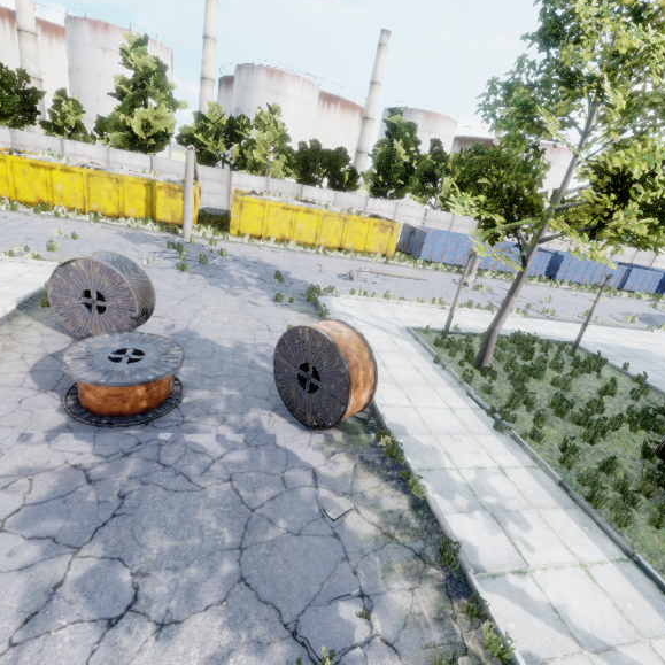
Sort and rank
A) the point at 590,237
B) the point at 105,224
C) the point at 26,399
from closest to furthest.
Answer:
the point at 26,399 < the point at 590,237 < the point at 105,224

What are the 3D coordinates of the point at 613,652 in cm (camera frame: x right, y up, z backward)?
(347, -395, -464)

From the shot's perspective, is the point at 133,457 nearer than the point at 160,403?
Yes

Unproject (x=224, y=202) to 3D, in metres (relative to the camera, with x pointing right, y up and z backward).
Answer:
(-8.79, 10.59, -29.66)

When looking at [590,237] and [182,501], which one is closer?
[182,501]

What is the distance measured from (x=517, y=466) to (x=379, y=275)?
1514cm

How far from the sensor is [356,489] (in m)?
6.24

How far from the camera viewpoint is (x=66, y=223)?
19.0 meters

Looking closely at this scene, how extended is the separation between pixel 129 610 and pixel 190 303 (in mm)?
9456

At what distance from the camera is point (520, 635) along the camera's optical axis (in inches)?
182

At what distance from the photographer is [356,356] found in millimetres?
6826

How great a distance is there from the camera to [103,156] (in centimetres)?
2662

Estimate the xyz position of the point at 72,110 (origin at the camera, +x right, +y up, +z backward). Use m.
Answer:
(-24.50, 20.95, -34.13)

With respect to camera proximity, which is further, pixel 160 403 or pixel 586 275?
pixel 586 275

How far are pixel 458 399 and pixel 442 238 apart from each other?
20.6m

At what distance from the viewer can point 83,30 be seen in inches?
1785

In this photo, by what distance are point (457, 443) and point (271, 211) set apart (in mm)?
20123

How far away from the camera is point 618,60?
7821 mm

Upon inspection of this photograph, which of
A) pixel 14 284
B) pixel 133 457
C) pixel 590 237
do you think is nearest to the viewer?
pixel 133 457

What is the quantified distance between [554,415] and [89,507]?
34.1 ft

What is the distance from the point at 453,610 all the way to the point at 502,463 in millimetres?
3601

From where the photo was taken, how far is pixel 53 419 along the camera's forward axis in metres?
6.38

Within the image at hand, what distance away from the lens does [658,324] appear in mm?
23407
